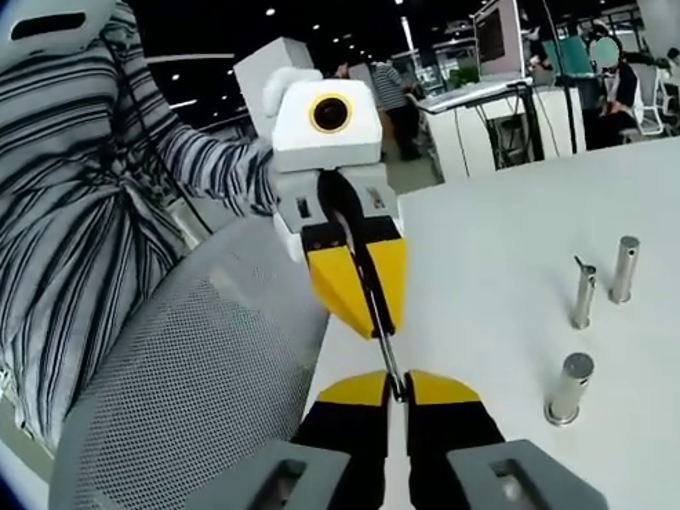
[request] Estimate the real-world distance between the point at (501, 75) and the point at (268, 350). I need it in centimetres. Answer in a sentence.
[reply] The point at (501, 75) and the point at (268, 350) sit about 80.1 centimetres from each other.
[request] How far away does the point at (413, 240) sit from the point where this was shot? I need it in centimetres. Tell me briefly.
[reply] The camera depth at the point at (413, 240) is 43.1 centimetres.
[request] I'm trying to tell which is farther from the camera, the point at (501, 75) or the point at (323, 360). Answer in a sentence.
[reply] Of the point at (501, 75) and the point at (323, 360), the one farther from the camera is the point at (501, 75).
